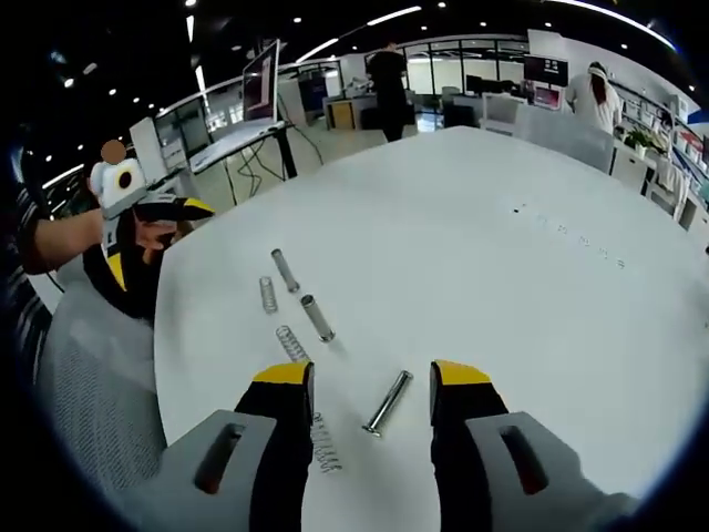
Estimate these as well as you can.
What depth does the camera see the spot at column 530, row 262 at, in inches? Approx. 9.6in.
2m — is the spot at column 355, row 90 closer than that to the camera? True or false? False.
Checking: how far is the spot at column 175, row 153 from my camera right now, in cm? Approx. 340.8cm.
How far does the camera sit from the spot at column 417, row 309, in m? Approx. 0.227m.
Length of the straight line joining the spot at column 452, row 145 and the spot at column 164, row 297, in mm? Approx. 833mm.
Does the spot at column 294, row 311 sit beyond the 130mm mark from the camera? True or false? True.
